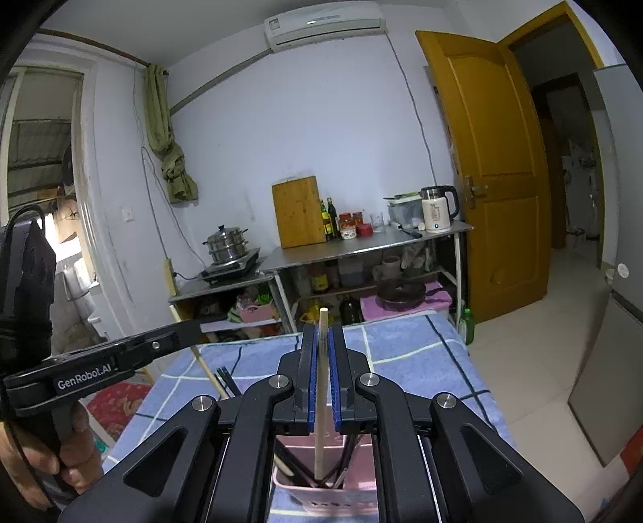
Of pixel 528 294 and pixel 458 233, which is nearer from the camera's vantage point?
pixel 458 233

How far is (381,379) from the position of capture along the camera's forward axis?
78mm

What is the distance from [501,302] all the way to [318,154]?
1.600 meters

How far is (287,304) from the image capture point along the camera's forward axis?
1375 mm

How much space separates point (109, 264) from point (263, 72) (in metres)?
1.590

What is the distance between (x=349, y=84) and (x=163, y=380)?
1.855m

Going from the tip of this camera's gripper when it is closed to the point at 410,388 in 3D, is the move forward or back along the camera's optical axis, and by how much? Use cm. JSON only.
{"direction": "forward", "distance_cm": 25.2}

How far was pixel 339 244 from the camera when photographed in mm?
1424

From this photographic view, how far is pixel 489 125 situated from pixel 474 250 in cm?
77.7

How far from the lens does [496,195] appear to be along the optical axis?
1.143 m

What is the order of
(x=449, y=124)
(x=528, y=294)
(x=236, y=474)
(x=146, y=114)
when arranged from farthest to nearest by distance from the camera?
1. (x=528, y=294)
2. (x=146, y=114)
3. (x=449, y=124)
4. (x=236, y=474)

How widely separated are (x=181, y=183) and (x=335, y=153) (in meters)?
1.103

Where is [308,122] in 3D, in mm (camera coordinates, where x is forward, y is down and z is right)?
(1433, -986, -73)

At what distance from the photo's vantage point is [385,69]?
1249 millimetres

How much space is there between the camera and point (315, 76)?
1.311m

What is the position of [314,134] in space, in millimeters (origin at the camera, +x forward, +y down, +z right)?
(1459, -900, -35)

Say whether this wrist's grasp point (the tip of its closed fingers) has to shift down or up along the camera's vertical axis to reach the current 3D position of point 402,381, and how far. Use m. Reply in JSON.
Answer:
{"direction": "down", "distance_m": 0.165}

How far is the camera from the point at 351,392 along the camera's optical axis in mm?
75

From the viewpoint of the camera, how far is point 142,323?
111.7cm

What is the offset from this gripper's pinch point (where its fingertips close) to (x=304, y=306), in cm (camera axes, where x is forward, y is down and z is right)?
(154.9, 20.8, -10.6)

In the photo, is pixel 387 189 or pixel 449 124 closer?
pixel 449 124

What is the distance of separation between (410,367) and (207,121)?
190.9 cm

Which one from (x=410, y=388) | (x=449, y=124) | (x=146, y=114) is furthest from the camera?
(x=146, y=114)

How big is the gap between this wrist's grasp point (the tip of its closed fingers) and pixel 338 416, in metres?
0.063

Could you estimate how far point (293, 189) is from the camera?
5.080 ft

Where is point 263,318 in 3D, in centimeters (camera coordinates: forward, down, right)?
(136.1, 26.7, -31.9)

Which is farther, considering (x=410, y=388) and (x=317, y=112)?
(x=317, y=112)
